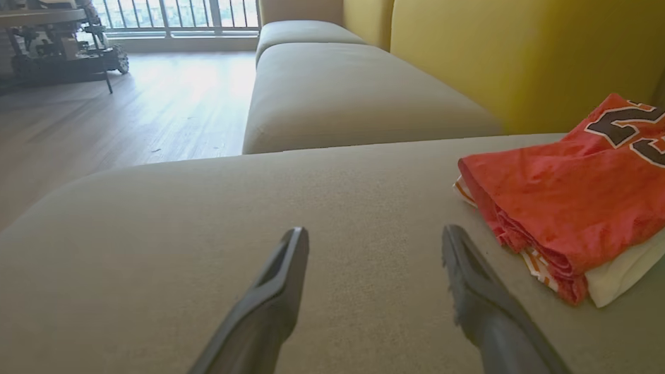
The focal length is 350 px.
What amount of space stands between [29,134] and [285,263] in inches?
81.33

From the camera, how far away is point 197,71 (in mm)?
2769

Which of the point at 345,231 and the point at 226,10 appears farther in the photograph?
the point at 226,10

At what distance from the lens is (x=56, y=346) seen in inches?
9.11

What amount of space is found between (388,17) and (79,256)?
172.2cm

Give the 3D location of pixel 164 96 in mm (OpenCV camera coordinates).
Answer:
(-979, -532, 2172)

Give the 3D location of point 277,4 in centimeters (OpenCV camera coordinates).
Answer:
(-40.6, -136.6, 270.4)

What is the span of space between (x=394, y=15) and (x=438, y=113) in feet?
3.38

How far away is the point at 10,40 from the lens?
7.954 ft

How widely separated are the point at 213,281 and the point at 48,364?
0.11 meters

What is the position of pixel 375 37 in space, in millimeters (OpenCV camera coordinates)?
(231, -783, 1834)

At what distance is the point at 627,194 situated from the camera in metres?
0.26

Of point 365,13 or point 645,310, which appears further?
point 365,13

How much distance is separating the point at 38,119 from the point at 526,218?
2.26 metres

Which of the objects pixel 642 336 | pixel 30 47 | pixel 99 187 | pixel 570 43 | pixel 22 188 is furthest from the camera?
pixel 30 47

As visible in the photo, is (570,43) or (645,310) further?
(570,43)

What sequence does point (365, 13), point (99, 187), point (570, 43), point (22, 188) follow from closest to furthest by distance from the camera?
point (99, 187) → point (570, 43) → point (22, 188) → point (365, 13)

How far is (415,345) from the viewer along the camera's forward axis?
8.53 inches

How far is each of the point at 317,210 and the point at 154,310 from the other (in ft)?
0.52

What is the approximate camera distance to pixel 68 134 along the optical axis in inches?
64.94

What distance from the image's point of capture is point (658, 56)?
639 mm

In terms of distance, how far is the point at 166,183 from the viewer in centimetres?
43.2

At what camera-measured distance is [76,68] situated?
2.48 metres
